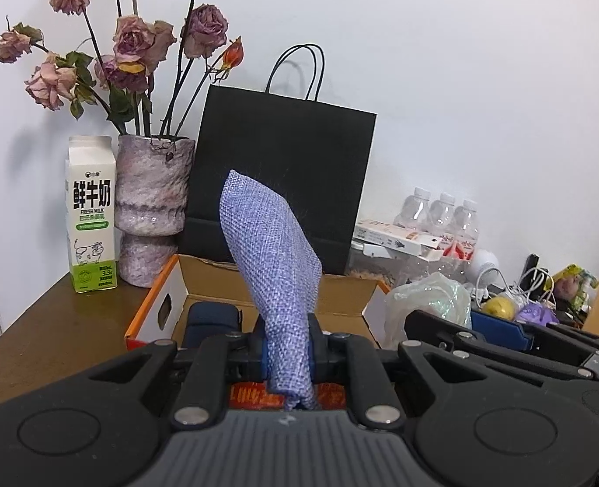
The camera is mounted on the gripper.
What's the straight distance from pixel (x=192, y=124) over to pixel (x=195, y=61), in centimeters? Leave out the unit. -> 11.9
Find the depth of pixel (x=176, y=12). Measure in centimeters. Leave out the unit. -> 45.1
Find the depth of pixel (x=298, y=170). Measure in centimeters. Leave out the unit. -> 46.6
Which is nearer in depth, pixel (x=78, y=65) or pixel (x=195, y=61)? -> pixel (x=78, y=65)
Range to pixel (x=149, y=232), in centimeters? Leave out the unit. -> 44.7
